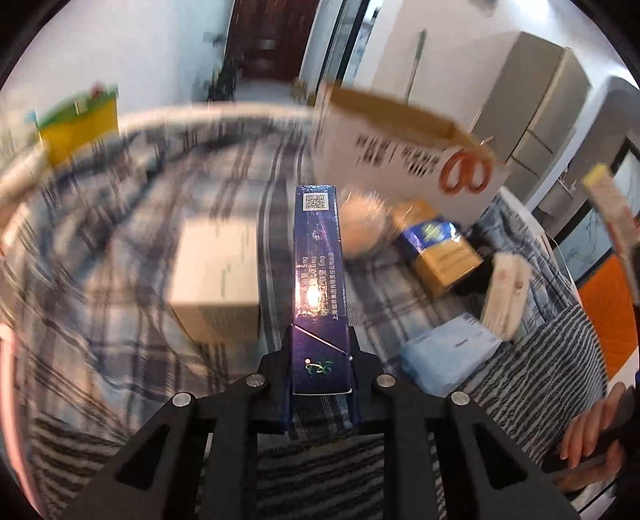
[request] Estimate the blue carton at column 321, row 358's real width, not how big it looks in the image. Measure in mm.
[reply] 21 mm
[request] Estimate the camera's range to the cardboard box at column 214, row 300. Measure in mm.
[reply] 101 mm
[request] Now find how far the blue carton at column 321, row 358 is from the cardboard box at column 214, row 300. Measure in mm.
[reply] 52 mm
